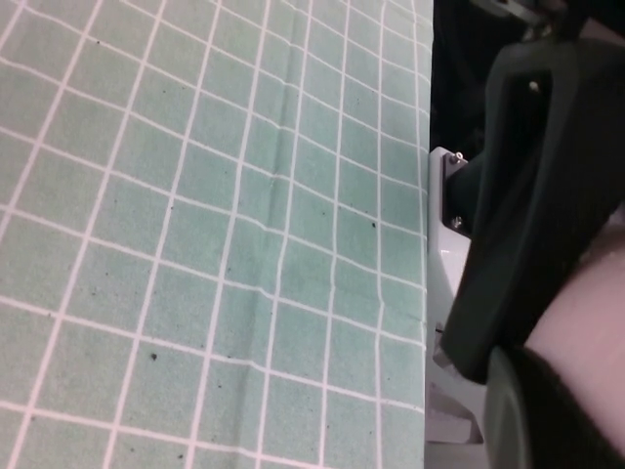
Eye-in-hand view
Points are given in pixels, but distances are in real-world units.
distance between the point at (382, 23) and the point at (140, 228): 0.350 meters
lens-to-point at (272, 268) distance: 0.386 meters
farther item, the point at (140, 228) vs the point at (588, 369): the point at (140, 228)
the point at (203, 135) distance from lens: 0.411 meters
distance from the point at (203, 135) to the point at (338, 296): 0.145 meters
